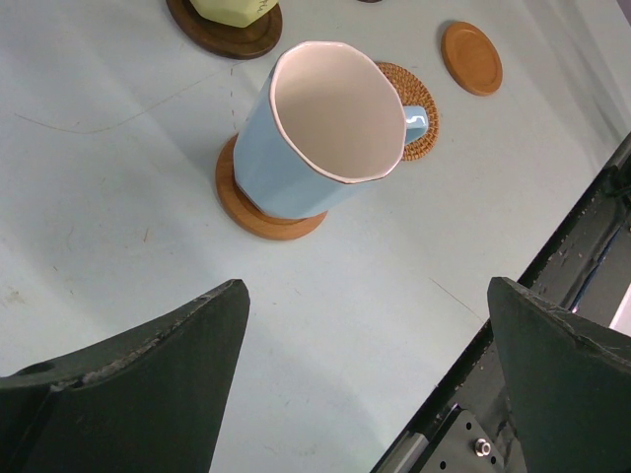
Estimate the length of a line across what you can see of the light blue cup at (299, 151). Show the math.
Real size ≈ 11.6 cm
Edge pixels: (250, 202), (379, 68)
Size in the image = √((379 - 250)² + (202 - 68)²) = 186 px
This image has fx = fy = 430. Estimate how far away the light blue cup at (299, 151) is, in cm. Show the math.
Depth = focal length · real size / size in the image = 430 · 11.6 / 186 = 26.8 cm
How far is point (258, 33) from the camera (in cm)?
33.8
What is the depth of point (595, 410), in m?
0.080
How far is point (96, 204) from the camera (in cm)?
25.8
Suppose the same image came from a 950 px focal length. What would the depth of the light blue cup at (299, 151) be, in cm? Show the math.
Depth = focal length · real size / size in the image = 950 · 11.6 / 186 = 59.2 cm
